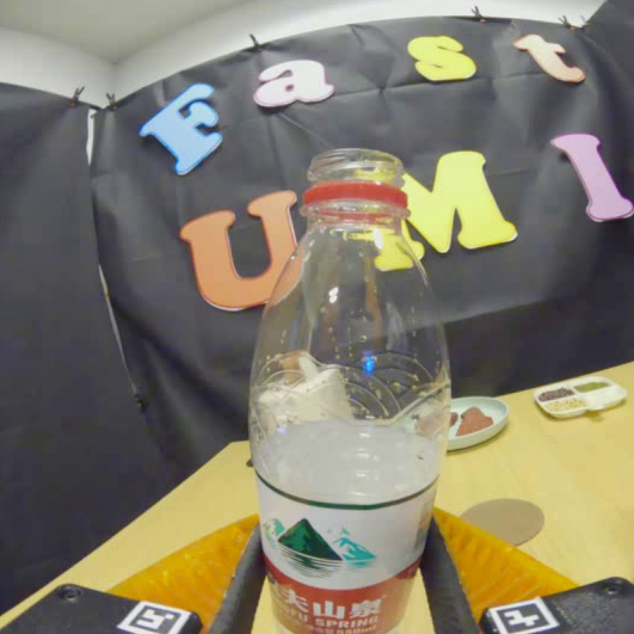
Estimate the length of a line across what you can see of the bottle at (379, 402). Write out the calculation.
Actual size ≈ 5.7 cm
Endpoints: (250, 402), (449, 402)
Apparent size = 449 - 250 = 199 px
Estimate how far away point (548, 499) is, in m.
0.374
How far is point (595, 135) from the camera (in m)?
0.731
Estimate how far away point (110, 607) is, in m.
0.065
